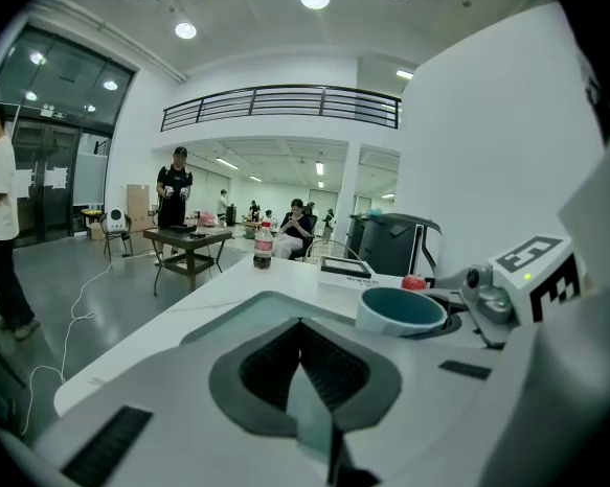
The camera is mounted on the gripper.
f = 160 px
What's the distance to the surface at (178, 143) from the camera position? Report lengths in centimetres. Roughly 285.6 cm
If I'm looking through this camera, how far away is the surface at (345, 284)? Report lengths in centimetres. Roughly 39.1 cm
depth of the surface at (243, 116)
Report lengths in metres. Roughly 2.593 m
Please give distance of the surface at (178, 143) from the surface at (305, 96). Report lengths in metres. Roughly 3.207 m
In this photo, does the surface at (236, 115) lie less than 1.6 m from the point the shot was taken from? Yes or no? No
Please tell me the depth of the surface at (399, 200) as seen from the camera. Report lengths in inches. Roughly 92.7 in
